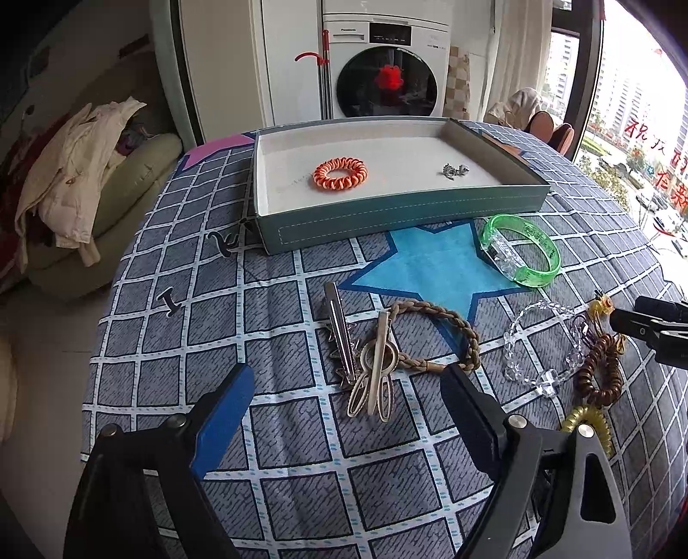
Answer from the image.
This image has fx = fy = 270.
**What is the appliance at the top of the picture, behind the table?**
It is a white front-loading washing machine.

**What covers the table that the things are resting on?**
A dark grey-blue cloth with a light grid pattern and star shapes covers the table.

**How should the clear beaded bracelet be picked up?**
Gently, with a light grip on the beads.

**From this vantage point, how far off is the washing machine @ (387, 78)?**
91.9 cm

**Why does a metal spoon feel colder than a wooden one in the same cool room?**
Metal conducts heat away from your hand faster than wood does.

